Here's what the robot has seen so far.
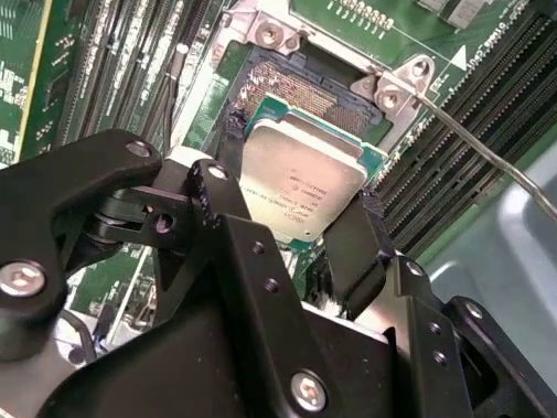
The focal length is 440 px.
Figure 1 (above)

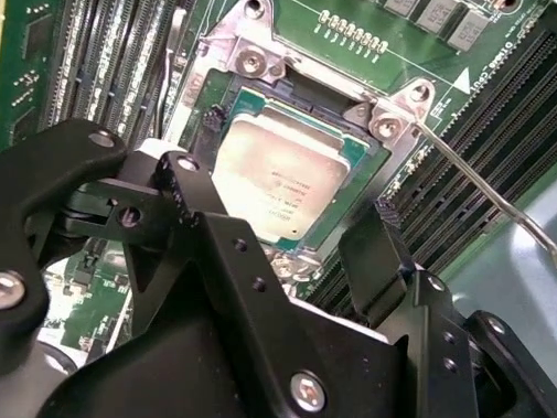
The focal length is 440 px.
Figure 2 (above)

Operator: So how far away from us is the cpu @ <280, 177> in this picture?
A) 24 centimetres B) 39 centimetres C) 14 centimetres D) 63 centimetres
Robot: C) 14 centimetres
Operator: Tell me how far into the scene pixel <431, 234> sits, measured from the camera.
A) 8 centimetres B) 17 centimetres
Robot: B) 17 centimetres
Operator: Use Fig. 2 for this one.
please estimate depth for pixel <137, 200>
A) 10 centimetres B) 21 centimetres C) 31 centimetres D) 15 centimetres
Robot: A) 10 centimetres
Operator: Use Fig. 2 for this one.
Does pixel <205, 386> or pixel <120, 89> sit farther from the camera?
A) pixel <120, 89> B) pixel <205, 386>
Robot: A) pixel <120, 89>
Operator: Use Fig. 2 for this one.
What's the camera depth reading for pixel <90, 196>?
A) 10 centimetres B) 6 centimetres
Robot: A) 10 centimetres
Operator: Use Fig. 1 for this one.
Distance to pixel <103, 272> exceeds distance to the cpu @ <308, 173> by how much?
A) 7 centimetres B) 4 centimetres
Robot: A) 7 centimetres
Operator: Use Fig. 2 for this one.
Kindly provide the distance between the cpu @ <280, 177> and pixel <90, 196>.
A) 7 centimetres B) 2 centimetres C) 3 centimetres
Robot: A) 7 centimetres
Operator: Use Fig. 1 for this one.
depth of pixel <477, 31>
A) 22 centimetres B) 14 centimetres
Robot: B) 14 centimetres
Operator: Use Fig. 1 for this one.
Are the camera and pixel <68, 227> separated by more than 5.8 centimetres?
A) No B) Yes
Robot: B) Yes
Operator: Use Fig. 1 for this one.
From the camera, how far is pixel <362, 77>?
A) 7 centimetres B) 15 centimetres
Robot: B) 15 centimetres
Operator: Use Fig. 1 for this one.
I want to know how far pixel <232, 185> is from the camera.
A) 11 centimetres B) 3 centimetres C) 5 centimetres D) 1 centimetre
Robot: A) 11 centimetres
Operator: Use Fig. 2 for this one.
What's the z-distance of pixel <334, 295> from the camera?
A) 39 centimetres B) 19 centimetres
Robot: B) 19 centimetres
